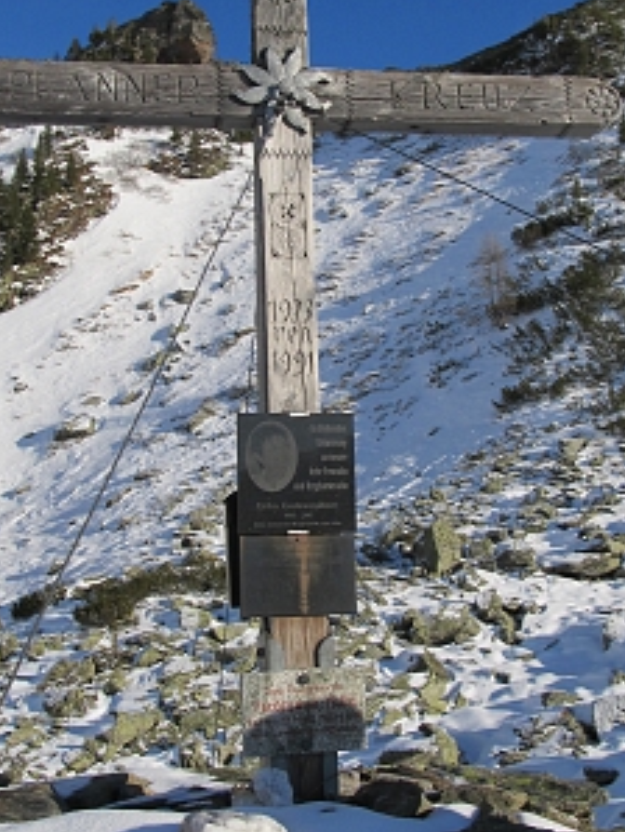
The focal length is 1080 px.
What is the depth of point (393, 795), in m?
5.316
